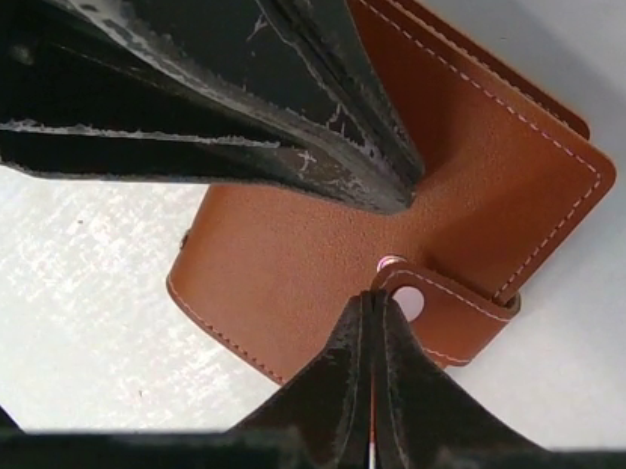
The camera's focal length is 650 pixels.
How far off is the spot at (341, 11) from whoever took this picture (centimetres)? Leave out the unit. 10
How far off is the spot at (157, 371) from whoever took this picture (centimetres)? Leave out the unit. 23
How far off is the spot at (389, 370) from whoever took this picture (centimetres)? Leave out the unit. 10
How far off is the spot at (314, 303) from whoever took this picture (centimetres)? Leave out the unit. 17
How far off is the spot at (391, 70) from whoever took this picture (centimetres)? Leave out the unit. 14
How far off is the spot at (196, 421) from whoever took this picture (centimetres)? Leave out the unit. 24
